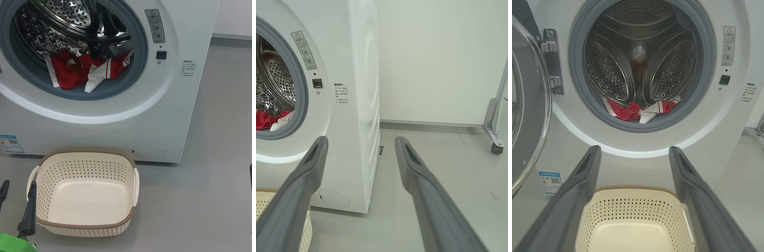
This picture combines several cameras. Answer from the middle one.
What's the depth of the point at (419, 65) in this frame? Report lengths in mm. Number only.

907

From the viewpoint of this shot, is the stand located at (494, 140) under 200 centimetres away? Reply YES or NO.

YES

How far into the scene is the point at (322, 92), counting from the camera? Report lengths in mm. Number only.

391

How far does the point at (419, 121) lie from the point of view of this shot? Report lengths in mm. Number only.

1047

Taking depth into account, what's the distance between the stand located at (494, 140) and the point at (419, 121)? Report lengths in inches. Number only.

14.6

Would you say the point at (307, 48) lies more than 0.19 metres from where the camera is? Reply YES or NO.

YES

